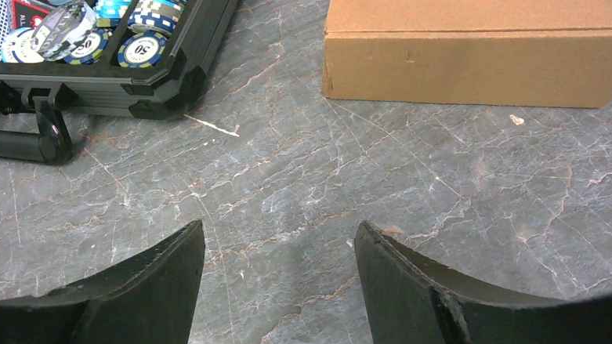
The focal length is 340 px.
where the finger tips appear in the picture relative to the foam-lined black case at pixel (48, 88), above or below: below
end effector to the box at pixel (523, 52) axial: 10.5 cm
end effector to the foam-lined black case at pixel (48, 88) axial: 14.1 cm
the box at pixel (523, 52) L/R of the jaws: right
